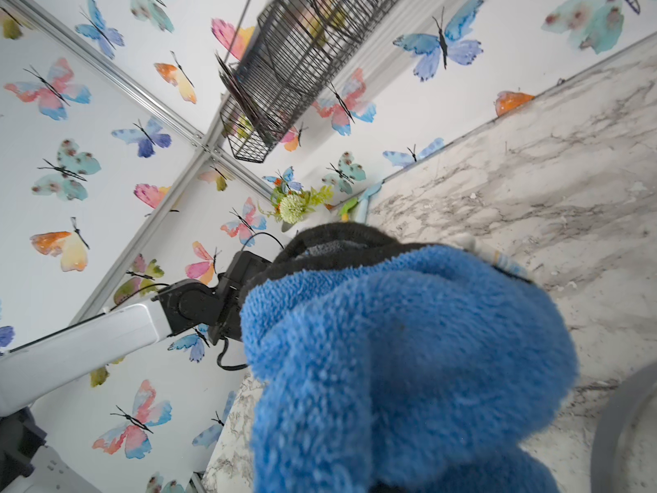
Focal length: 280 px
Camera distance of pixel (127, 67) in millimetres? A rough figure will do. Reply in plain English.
Depth: 699 millimeters.
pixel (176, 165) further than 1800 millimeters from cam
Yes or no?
No
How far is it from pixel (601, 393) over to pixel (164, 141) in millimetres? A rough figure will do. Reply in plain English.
I get 973 millimeters.
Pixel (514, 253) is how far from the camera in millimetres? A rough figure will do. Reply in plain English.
The camera is 347 millimeters from pixel (514, 253).
